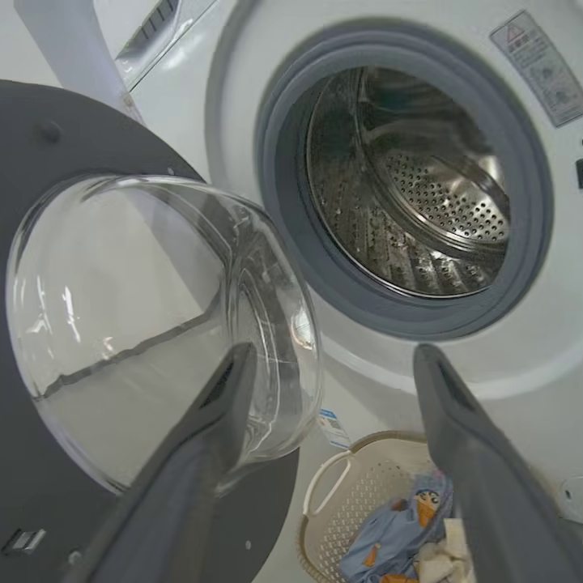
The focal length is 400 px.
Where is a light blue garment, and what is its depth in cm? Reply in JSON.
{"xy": [393, 531], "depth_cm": 45.5}
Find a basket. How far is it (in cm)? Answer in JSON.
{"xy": [385, 458], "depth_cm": 58.6}
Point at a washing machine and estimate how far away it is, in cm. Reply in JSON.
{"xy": [397, 159], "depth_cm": 65.5}
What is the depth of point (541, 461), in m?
0.440
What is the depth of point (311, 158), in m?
0.500
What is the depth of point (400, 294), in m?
0.511
